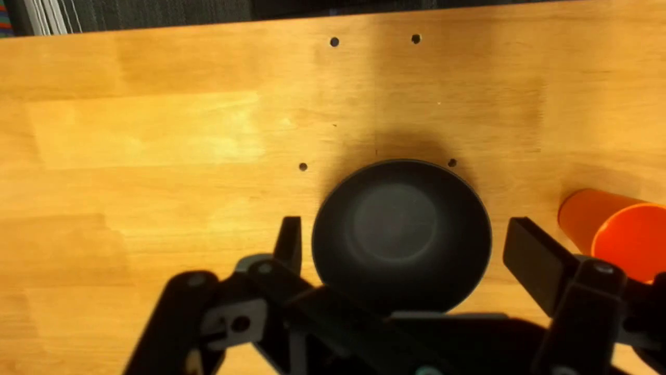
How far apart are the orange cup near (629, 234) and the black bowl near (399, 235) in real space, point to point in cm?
22.8cm
